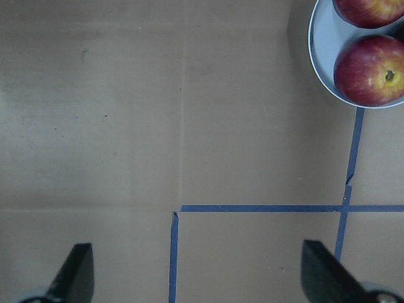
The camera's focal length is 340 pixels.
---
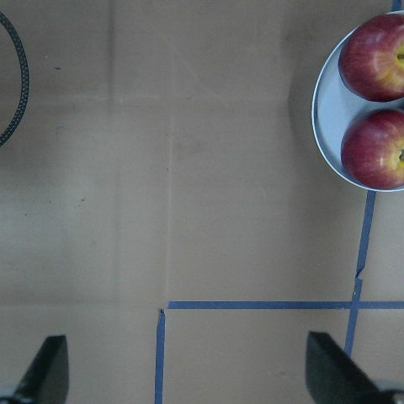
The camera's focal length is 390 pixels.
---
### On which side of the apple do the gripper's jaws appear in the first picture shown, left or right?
left

